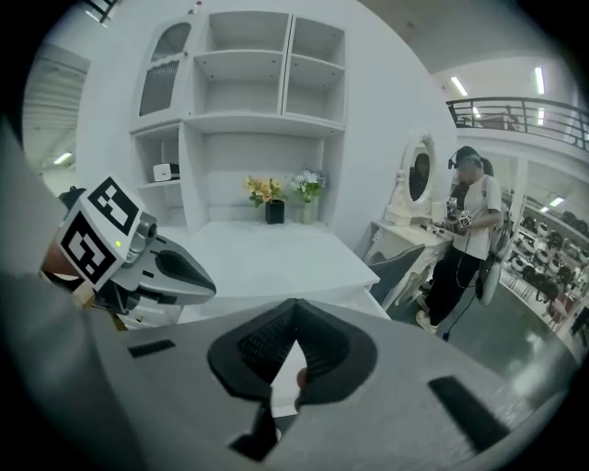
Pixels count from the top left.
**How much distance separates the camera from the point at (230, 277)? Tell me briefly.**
Roughly 37.2 cm.

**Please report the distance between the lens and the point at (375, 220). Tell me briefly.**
Roughly 108.2 cm from the viewpoint.

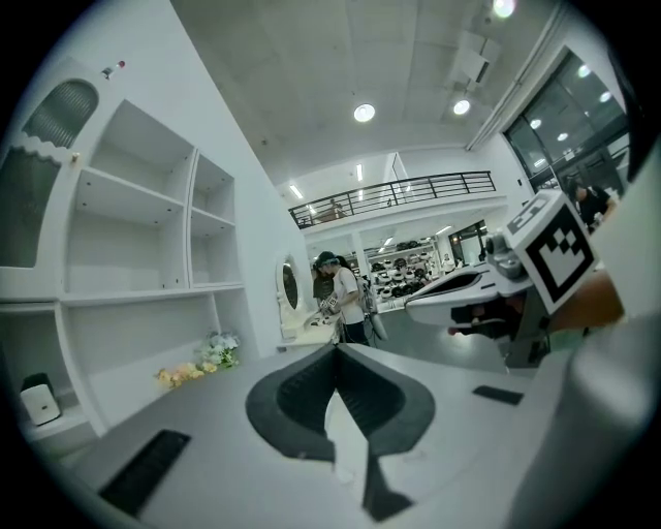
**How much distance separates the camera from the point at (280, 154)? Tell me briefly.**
Roughly 420.2 cm.

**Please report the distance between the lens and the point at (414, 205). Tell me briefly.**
Roughly 395.5 cm from the viewpoint.

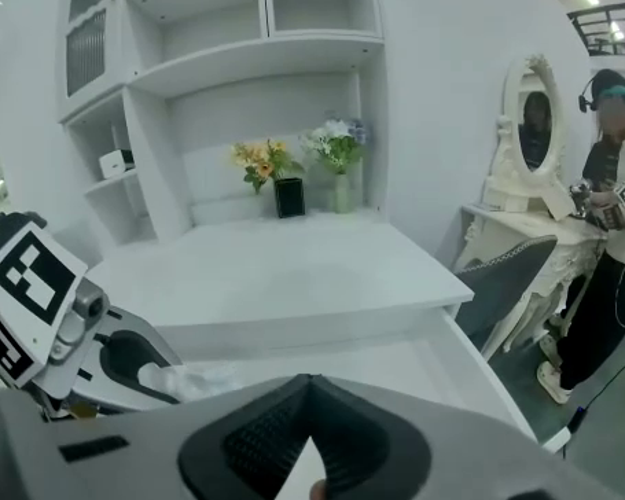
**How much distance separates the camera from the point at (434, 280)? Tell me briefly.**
Roughly 33.2 cm.

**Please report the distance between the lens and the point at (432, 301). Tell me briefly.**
Roughly 28.7 cm from the viewpoint.

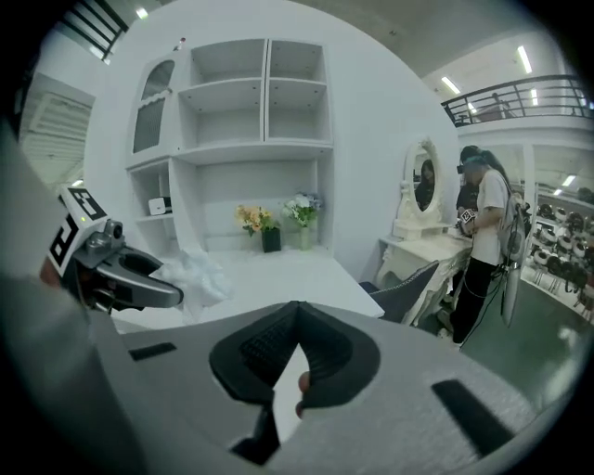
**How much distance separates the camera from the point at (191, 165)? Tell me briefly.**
Roughly 58.8 cm.

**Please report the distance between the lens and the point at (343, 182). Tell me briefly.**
Roughly 83.4 cm from the viewpoint.

